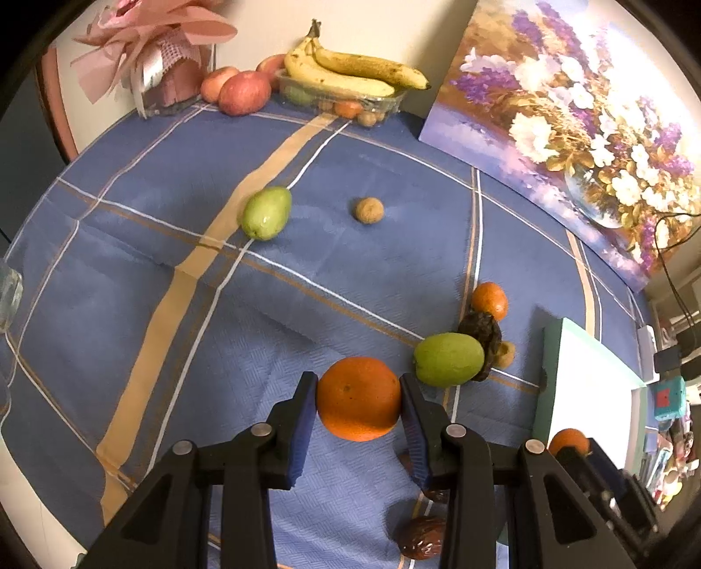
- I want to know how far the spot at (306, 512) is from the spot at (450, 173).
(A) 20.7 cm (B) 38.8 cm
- (B)
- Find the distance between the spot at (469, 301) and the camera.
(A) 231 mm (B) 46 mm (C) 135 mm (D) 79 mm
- (A)
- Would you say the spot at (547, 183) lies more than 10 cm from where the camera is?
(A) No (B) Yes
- (B)
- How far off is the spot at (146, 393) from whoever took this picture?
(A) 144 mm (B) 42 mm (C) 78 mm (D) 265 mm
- (A)
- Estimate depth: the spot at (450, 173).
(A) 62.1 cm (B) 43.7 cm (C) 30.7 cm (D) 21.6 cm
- (C)
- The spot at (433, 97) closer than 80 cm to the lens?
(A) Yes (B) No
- (A)
